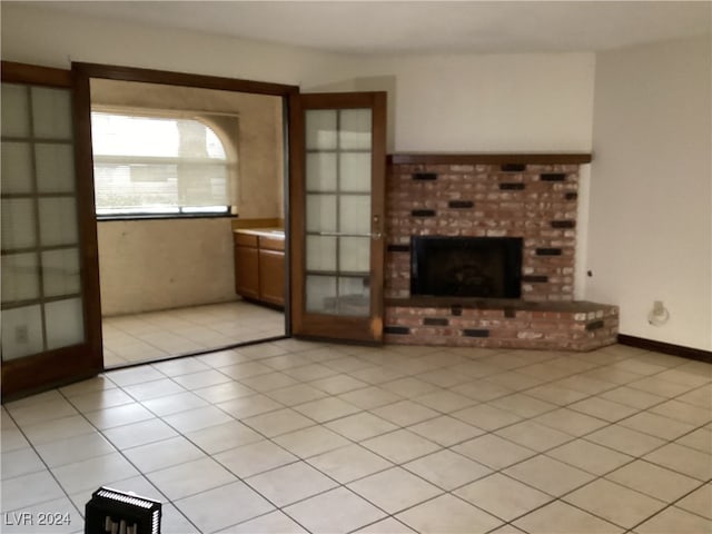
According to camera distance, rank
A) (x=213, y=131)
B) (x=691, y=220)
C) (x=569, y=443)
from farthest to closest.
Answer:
(x=213, y=131) → (x=691, y=220) → (x=569, y=443)

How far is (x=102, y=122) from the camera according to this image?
6.04 m

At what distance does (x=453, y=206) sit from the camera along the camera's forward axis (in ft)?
17.6

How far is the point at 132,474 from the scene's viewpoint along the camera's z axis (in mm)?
2848

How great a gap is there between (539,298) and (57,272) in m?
3.82

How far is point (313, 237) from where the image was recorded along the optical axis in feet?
17.2

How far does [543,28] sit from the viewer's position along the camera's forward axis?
14.4ft

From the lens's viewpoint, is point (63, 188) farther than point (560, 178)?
No

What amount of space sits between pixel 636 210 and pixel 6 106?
457 centimetres

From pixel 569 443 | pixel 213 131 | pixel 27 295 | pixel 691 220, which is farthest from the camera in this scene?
pixel 213 131

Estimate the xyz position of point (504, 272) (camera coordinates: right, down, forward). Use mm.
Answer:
(1314, 44, 5484)

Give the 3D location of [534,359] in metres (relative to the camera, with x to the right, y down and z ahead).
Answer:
(1.36, 0.71, 4.73)

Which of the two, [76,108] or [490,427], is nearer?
[490,427]

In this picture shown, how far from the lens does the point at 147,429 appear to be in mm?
3365

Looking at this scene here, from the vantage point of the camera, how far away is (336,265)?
5.23m

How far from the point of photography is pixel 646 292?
16.4ft

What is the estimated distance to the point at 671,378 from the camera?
429 cm

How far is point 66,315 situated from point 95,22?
6.38ft

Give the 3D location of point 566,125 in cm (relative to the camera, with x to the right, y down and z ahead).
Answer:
(179, -121, 528)

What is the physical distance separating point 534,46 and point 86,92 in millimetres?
3366

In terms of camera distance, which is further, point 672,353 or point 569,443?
point 672,353

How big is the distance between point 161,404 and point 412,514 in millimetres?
1883

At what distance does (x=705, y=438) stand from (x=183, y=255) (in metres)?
5.14
